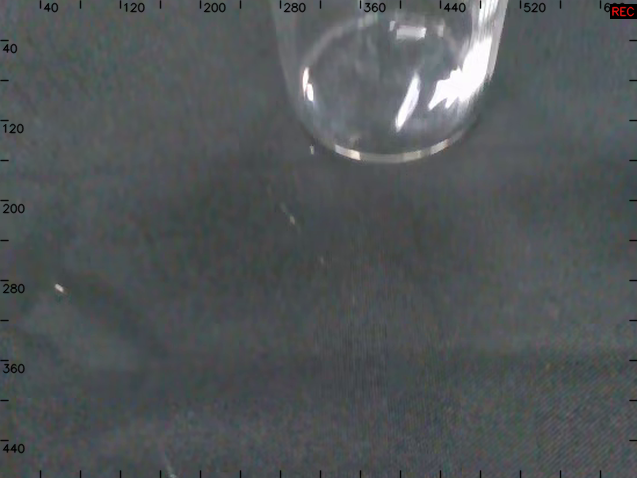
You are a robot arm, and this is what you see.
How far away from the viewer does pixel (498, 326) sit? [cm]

18.6 centimeters

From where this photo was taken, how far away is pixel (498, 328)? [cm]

18.6 centimeters

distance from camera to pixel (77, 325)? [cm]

19.6 centimeters

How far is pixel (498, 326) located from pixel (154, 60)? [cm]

14.1 centimeters

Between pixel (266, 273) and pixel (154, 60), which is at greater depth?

pixel (154, 60)

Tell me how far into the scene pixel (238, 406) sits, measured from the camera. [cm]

18.2 centimeters

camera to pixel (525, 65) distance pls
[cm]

22.4 centimeters

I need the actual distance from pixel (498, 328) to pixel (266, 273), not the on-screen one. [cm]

6.4 centimeters

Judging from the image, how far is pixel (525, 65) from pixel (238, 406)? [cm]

13.7 centimeters

